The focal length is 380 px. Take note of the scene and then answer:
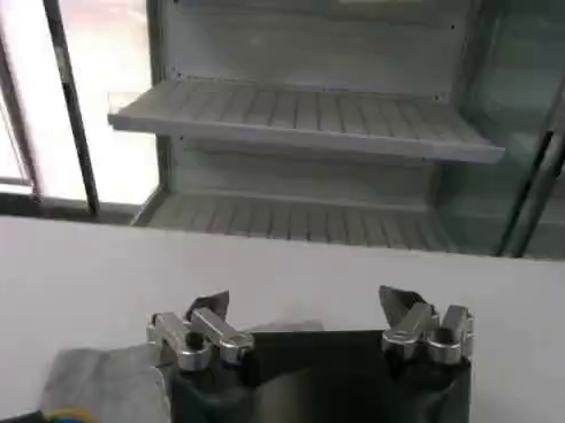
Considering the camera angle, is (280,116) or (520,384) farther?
(280,116)

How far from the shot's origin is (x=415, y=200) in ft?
4.203

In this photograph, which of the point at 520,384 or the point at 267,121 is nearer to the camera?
the point at 520,384

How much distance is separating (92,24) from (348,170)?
101.3 cm

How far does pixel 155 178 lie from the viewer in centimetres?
159.7

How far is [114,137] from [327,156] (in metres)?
0.867

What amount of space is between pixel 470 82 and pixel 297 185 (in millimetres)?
611

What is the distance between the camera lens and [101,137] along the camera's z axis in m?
1.544

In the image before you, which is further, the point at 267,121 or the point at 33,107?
the point at 33,107

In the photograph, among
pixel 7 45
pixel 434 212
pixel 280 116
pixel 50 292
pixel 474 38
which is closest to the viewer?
pixel 50 292

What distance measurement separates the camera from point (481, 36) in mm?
1037

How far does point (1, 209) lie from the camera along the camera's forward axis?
1.807 m

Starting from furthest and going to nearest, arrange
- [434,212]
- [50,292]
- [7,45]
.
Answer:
[7,45], [434,212], [50,292]

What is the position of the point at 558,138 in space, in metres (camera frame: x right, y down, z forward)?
(0.541, -0.143, 0.721)

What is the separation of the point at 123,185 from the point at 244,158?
2.178 ft

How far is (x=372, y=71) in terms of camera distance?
113.5cm

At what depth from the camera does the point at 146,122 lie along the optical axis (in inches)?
34.17

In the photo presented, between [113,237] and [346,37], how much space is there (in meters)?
0.969

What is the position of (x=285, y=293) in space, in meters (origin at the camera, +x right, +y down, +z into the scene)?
(0.003, 0.065, 0.303)

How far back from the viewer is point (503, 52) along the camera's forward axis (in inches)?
40.35

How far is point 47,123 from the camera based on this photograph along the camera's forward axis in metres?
1.558

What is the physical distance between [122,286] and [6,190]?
6.014 ft

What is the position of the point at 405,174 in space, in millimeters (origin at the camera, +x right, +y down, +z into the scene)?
(405, -122, 1239)
